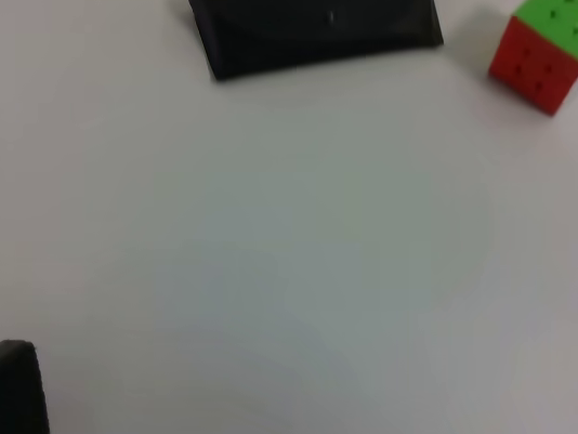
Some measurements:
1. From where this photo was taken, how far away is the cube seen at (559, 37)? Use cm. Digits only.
36.3
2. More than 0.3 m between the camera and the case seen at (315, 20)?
yes
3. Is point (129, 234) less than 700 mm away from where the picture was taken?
yes
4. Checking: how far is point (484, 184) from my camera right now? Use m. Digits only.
0.381
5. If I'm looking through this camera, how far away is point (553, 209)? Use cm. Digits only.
37.5
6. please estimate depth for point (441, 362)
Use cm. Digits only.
33.5
